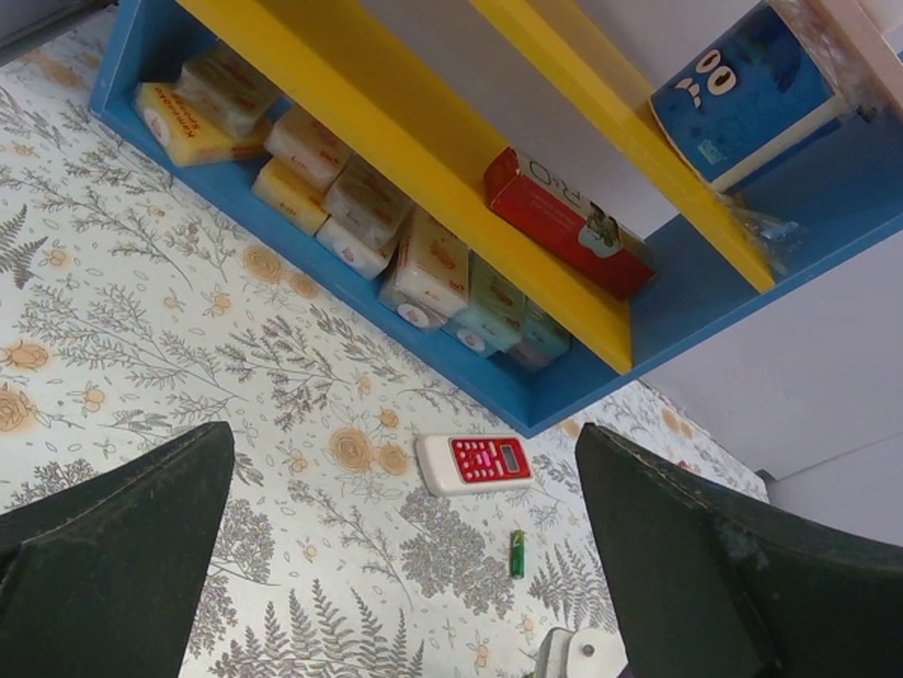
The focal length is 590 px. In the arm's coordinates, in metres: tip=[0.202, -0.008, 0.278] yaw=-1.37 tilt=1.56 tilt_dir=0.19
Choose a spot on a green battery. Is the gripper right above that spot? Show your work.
Green battery: at (518, 535)
Where the gripper would land: (102, 646)
Error right in the image ≈ 0.318 m
Error up in the image ≈ 0.141 m
Image right, in the arm's axes = (cos(yaw), sin(yaw)) = (cos(-1.37), sin(-1.37)) = (0.199, -0.980)
Image up, in the arm's axes = (-sin(yaw), cos(yaw)) = (0.980, 0.199)
Move = error right * image right + error up * image up = 0.318 * (0.199, -0.980) + 0.141 * (0.980, 0.199) = (0.201, -0.284) m
Goal = tip + move = (0.202, -0.008) + (0.201, -0.284) = (0.403, -0.292) m
Length of the move = sqrt(0.201^2 + (-0.284)^2) = 0.348 m
Lined up (within 0.02 m)? 0.348 >= 0.02, so no
